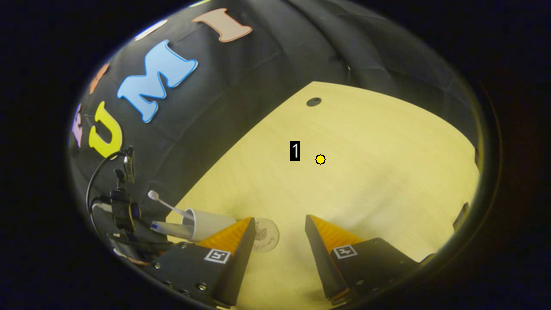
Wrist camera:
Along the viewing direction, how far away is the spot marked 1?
About 296 mm.
